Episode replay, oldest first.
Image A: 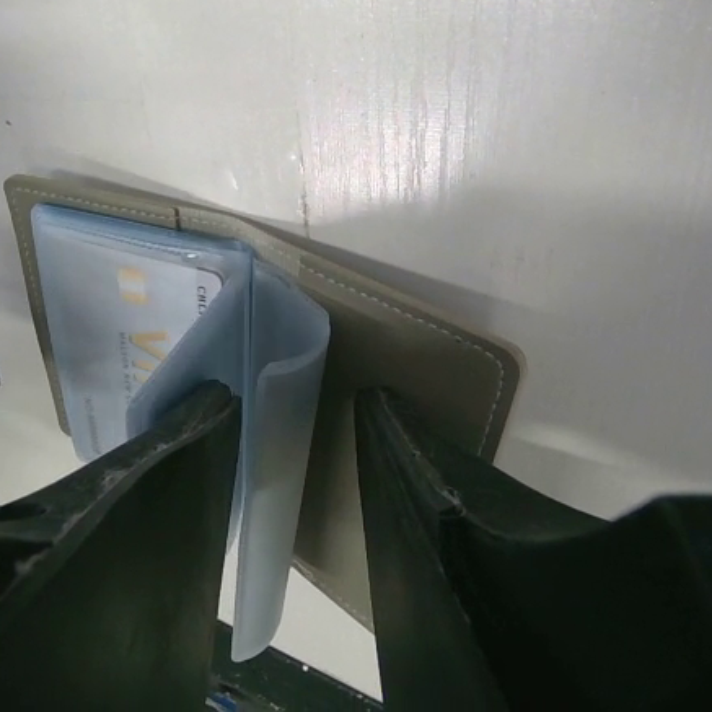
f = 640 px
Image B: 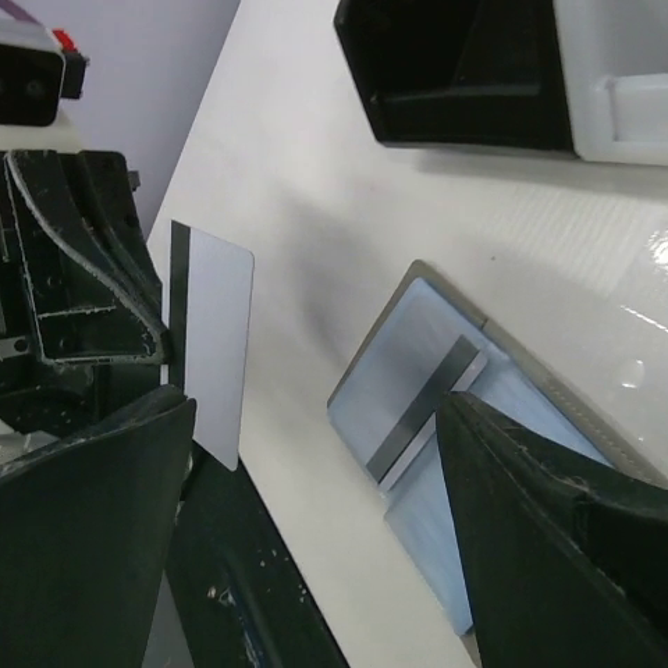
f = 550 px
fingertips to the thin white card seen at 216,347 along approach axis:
4.0 centimetres
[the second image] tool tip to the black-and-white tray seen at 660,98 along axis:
8.0 centimetres
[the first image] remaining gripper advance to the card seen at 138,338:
3.3 centimetres
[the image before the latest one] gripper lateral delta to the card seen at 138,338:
4.7 centimetres to the left
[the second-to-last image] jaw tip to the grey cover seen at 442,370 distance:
3.5 centimetres
